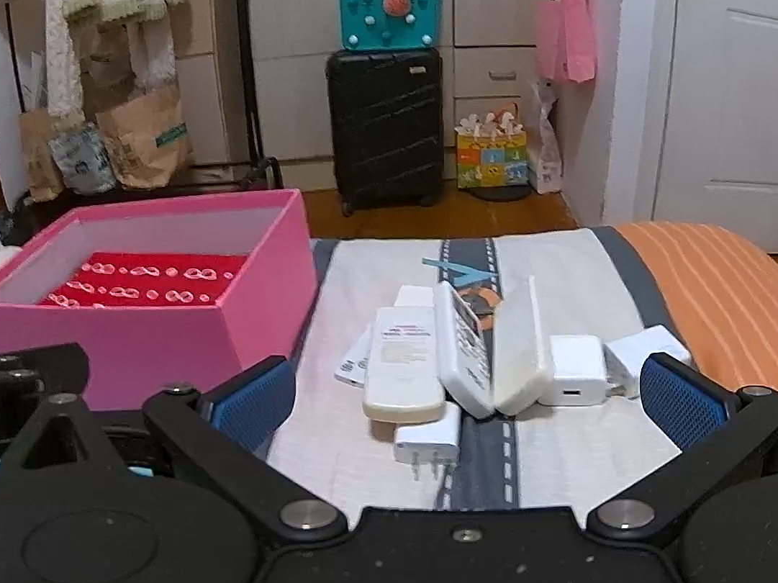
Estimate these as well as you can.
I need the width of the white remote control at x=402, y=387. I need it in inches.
1.9 inches
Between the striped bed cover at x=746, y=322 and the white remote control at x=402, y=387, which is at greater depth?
the striped bed cover
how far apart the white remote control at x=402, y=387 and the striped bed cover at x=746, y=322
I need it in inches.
12.3 inches
